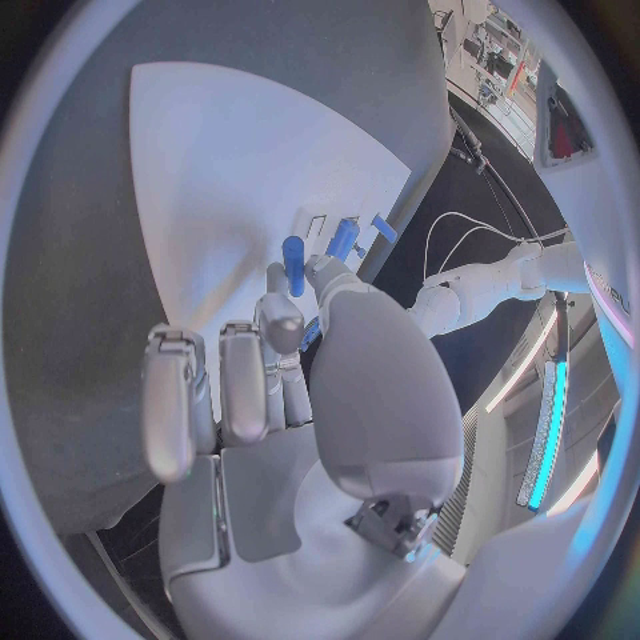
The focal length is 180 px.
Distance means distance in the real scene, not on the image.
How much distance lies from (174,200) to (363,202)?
8.17 inches

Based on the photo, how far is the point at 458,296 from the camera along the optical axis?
0.321 m

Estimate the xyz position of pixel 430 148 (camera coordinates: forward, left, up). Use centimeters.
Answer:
(26.9, -24.6, 28.8)

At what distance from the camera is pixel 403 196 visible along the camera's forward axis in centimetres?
33.1

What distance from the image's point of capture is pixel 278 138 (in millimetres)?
82

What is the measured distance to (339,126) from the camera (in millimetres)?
104

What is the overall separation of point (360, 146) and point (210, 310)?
6.85 inches

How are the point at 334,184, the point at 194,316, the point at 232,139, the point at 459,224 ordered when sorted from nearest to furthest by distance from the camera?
the point at 232,139 → the point at 194,316 → the point at 334,184 → the point at 459,224

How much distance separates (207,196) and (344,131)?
110 mm

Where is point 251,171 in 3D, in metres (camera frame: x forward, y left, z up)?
(0.084, 0.035, 0.066)

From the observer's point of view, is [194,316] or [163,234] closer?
[163,234]

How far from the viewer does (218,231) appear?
92 mm

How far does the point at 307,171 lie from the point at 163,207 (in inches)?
3.76

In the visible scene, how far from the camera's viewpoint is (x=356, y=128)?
0.385 ft

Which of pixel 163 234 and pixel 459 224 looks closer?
pixel 163 234

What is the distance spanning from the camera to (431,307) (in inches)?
12.74

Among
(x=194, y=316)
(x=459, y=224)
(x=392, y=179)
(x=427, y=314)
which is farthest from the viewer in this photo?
(x=459, y=224)

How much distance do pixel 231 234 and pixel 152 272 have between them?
50mm

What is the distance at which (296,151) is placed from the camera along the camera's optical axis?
9.7 centimetres

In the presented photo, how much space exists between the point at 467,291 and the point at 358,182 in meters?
0.332

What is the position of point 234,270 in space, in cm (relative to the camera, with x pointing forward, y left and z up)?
(12.2, 5.8, 2.8)

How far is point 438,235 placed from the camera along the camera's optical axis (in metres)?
0.608

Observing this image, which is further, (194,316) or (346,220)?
(346,220)
